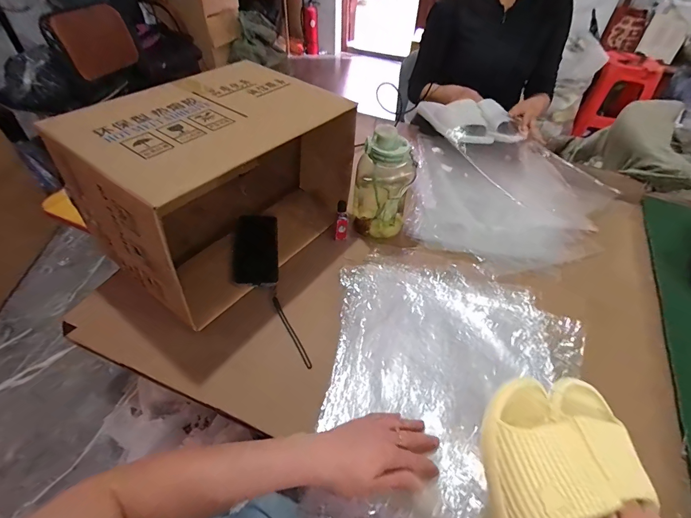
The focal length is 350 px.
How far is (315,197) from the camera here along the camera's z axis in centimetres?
76.2

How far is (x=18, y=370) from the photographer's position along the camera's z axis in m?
1.212

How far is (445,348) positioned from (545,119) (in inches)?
88.38

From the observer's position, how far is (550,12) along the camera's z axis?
967 millimetres

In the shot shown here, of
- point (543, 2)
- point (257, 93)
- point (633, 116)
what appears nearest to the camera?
point (257, 93)

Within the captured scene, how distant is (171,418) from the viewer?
3.447ft

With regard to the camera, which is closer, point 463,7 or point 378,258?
point 378,258

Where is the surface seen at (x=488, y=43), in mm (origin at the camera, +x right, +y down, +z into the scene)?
(412, -621, 1022)

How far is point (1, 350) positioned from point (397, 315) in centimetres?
152.9

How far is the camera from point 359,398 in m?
0.500

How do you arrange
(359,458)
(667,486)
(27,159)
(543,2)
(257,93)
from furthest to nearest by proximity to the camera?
(27,159) → (543,2) → (257,93) → (667,486) → (359,458)

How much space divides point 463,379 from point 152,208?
0.474 meters

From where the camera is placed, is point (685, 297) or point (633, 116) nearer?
point (685, 297)

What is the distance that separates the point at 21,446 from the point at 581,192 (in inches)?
67.45

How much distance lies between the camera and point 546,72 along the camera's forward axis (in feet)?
3.542

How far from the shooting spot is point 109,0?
5.123 ft

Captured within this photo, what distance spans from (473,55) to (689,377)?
94.8cm

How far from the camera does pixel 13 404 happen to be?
115.7 cm

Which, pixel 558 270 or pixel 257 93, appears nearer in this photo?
pixel 257 93

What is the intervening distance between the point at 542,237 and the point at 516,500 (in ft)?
1.974

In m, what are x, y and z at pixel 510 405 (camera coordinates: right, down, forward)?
(0.171, 0.151, 0.367)

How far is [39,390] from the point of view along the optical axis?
1188 millimetres

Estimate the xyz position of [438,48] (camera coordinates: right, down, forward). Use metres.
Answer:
(0.278, -0.631, 1.061)
